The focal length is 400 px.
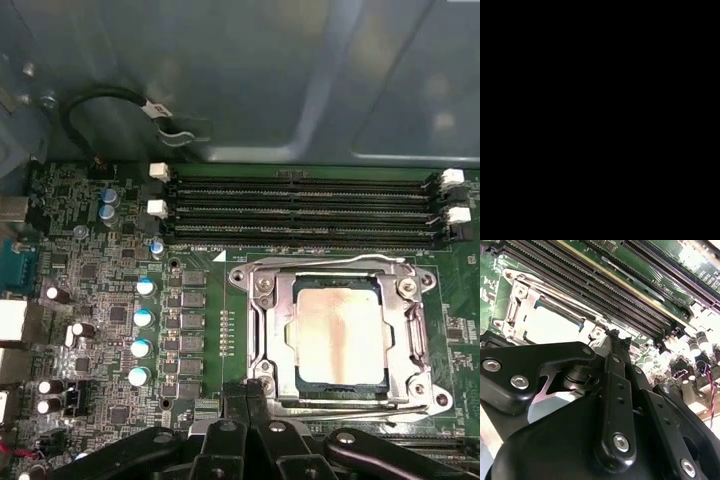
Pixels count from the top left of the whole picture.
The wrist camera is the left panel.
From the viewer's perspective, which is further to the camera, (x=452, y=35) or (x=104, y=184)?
(x=104, y=184)

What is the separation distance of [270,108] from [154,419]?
0.491 feet

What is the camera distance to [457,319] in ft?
0.64

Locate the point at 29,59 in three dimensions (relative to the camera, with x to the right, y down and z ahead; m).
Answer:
(-0.078, -0.067, 0.142)

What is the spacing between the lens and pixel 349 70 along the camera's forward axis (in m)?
0.15

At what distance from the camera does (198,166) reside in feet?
0.71

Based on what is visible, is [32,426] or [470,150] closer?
[32,426]

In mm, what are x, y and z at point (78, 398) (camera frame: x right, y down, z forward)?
(-71, 69, 169)

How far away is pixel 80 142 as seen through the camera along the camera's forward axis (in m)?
0.18

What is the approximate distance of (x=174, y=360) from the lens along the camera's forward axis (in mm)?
184

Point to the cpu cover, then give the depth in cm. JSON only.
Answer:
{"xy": [268, 331], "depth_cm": 18.5}

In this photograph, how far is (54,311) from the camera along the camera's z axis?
7.39 inches

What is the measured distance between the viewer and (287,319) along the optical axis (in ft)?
0.61

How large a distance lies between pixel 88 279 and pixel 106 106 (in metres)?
0.08

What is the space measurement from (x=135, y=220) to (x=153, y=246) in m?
0.02

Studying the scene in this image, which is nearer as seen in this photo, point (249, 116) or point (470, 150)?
point (249, 116)

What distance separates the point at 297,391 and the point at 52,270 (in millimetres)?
132

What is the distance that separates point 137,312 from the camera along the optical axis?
0.596 feet
